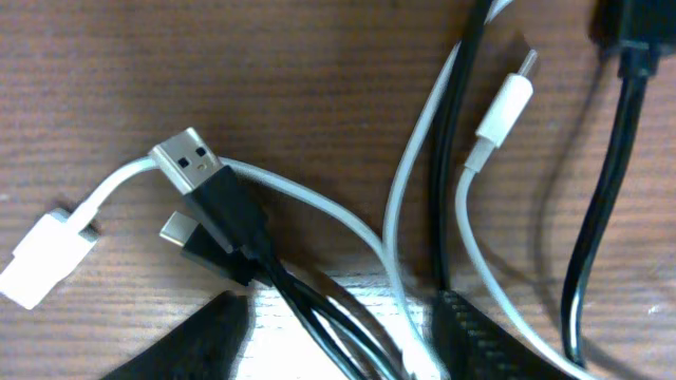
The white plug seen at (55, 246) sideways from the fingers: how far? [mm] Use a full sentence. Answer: Measured left/right from the fingertips, the white plug seen at (55, 246) sits 78mm left.
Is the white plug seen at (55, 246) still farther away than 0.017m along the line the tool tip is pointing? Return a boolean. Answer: False
